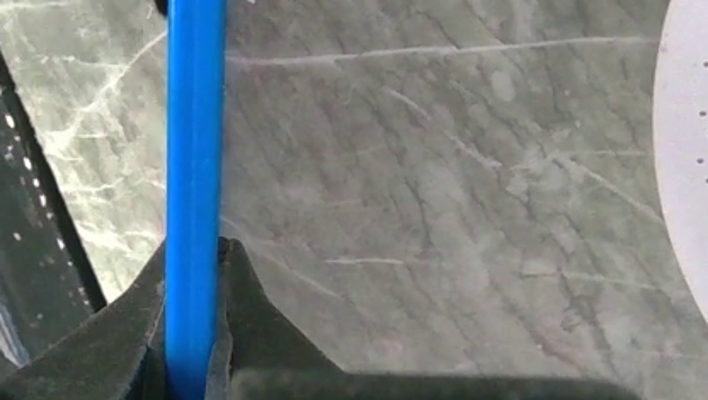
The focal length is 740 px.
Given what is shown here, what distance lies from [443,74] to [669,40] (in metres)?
0.095

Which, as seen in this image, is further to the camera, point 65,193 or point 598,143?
point 65,193

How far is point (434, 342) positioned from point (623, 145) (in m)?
0.096

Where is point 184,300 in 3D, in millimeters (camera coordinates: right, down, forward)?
(-20, 12, 87)

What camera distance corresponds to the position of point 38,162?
33.5 cm

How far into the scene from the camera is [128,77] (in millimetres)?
301

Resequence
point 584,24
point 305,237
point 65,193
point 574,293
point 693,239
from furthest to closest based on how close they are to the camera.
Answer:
point 65,193 > point 305,237 > point 574,293 > point 584,24 > point 693,239

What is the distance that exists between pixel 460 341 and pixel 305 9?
0.430ft

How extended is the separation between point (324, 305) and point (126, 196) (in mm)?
101

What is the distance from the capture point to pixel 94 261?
33.6 centimetres

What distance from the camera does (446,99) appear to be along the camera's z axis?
254mm

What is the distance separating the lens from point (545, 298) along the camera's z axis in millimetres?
260

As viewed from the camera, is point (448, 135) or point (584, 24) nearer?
point (584, 24)

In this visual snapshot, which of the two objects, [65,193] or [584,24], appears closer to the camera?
[584,24]

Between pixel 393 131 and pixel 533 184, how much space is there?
4.9 cm

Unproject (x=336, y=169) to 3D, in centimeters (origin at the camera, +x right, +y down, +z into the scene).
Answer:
(-0.8, -1.2, 27.6)

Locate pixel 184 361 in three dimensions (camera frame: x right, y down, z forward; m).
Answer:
(-0.020, 0.019, 0.085)

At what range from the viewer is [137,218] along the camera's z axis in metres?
0.320

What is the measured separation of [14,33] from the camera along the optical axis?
32.0 centimetres

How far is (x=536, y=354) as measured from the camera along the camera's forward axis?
266 mm

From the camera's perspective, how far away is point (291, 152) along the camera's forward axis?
281 millimetres

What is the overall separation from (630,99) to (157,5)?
0.173 metres

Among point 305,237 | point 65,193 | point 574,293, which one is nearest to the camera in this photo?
point 574,293
